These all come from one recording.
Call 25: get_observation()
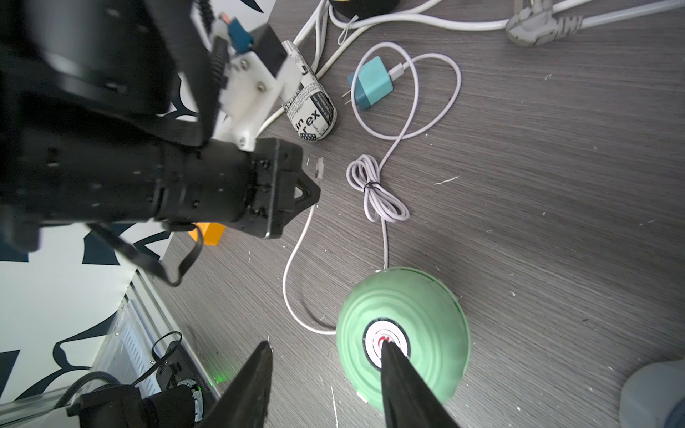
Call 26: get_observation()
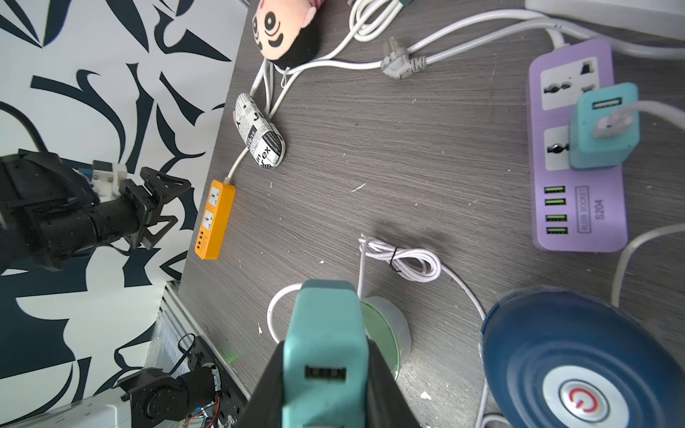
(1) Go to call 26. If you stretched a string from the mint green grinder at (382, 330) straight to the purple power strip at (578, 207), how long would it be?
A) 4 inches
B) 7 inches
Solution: B
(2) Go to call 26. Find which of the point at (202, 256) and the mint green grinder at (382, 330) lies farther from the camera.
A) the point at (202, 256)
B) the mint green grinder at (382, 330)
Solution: A
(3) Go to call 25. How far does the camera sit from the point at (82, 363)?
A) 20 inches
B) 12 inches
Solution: A
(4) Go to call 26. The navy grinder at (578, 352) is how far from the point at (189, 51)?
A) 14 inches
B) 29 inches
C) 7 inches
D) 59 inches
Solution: B
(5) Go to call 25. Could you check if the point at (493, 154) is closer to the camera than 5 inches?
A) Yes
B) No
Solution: B
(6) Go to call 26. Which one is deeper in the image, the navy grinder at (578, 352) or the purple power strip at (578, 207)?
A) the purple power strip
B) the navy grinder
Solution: A
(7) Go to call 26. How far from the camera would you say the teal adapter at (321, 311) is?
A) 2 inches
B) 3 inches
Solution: B
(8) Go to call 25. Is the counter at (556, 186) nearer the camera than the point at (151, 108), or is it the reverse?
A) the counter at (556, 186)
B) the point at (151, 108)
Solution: B
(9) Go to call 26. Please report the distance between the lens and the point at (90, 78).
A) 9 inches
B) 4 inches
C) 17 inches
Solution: C
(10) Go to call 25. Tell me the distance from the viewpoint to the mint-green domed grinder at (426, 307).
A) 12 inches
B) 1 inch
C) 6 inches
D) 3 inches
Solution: C
